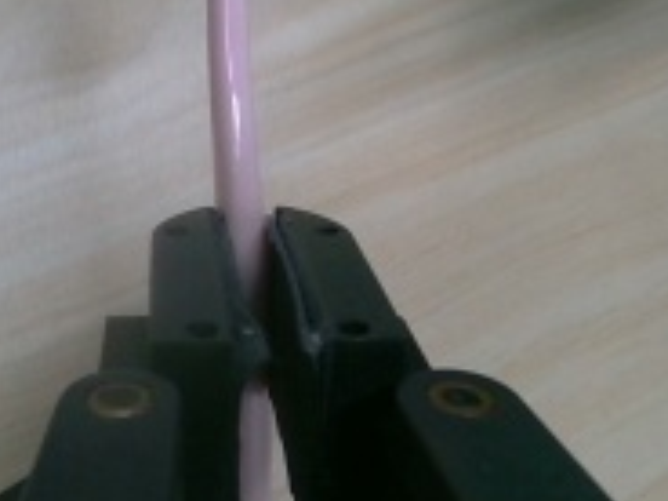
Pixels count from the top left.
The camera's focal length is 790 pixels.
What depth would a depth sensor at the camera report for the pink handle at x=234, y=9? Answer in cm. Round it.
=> roughly 9 cm
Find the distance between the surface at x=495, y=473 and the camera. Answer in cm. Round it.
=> roughly 7 cm
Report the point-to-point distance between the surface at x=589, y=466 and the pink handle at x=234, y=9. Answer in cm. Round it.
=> roughly 14 cm
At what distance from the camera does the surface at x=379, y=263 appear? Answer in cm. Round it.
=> roughly 17 cm
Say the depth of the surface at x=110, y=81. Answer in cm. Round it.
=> roughly 14 cm
